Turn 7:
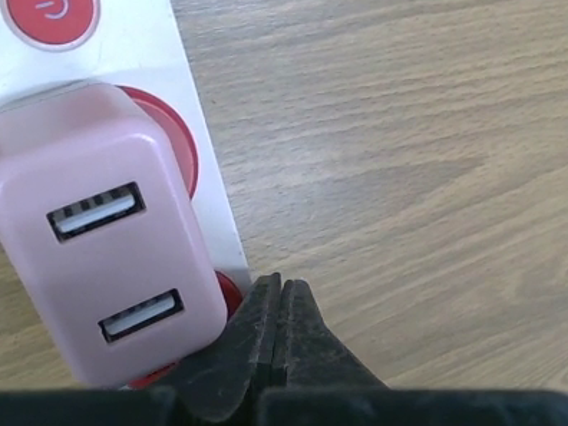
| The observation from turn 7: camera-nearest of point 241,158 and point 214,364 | point 214,364 |
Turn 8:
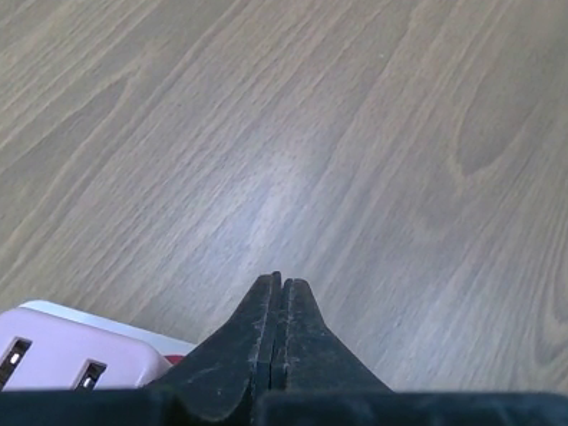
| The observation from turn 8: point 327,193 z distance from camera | 9.2 in |
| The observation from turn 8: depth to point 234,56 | 9.7 in |
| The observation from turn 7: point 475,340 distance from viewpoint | 9.6 in |
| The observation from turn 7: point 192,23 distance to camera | 5.9 in |
